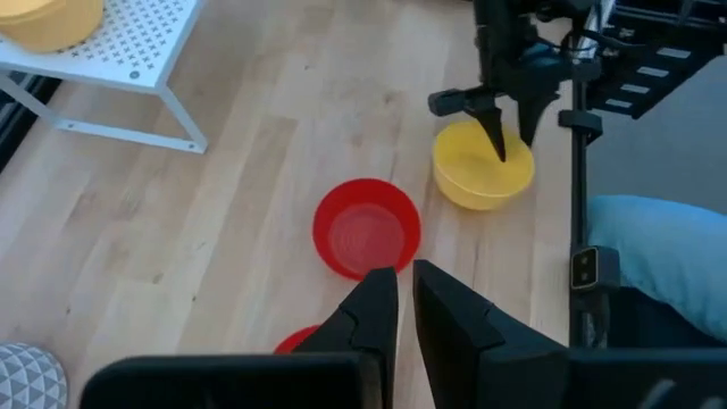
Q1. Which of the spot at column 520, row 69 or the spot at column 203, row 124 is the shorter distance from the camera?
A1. the spot at column 520, row 69

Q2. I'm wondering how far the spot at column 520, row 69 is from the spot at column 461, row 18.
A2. 28.4 centimetres

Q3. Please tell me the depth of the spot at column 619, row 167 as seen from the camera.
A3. 142.0 centimetres

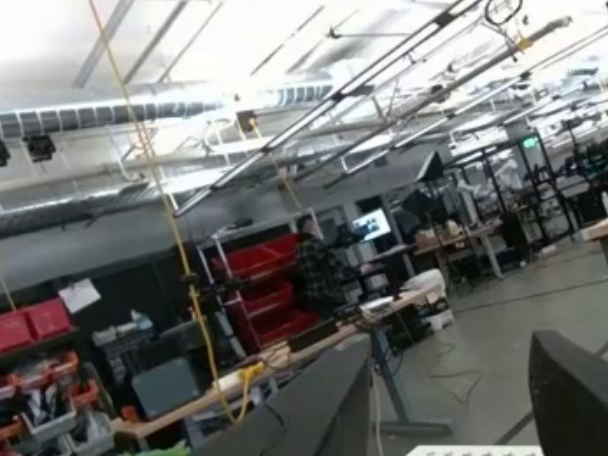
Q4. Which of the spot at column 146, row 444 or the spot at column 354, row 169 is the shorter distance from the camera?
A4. the spot at column 146, row 444

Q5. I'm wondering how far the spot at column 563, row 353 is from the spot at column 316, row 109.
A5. 523.9 centimetres

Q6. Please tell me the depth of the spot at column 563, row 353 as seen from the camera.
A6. 8.8 centimetres

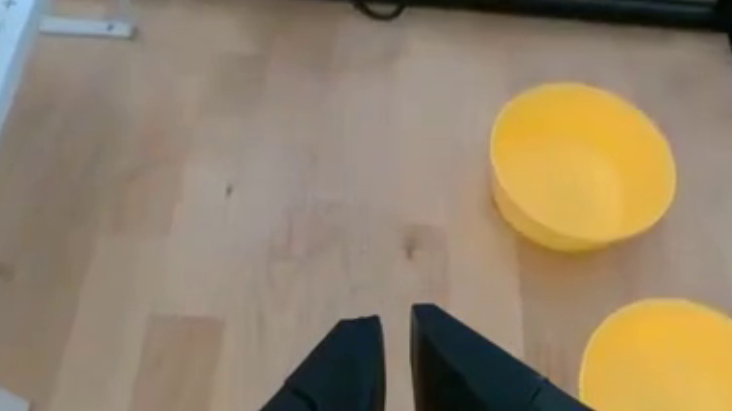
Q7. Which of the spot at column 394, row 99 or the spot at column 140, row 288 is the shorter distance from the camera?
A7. the spot at column 140, row 288

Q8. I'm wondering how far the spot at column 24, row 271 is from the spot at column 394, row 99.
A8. 28.8 centimetres

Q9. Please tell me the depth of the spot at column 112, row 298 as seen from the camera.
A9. 38.9 centimetres

